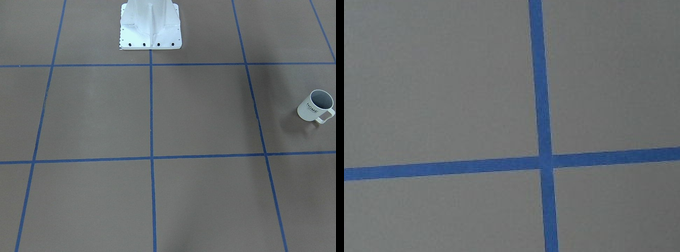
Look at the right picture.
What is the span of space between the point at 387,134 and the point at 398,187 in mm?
43

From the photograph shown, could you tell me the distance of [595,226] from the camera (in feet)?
1.14

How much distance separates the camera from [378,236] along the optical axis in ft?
1.18

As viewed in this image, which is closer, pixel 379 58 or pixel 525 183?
pixel 525 183

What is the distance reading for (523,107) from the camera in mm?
365

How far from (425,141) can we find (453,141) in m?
0.02

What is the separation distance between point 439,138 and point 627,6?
0.17 m

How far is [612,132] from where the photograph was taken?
35.6 cm

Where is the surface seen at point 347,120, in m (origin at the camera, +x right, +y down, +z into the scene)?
(-0.129, -0.004, 0.376)

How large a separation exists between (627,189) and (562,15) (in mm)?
141

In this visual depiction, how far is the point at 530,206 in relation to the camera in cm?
35.3

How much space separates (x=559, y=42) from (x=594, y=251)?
0.523ft

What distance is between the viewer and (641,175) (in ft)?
1.15

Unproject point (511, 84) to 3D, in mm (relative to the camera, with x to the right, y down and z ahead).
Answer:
(0, -31, 368)

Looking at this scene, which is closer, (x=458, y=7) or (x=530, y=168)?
(x=530, y=168)

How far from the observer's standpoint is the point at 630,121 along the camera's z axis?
0.36 metres

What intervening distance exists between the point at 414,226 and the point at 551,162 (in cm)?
11.6

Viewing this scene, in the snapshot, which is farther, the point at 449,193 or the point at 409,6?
the point at 409,6

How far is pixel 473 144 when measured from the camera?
14.33 inches

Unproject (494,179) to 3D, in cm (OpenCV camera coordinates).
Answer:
(-1.3, 4.1, 35.9)

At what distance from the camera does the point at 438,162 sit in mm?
364
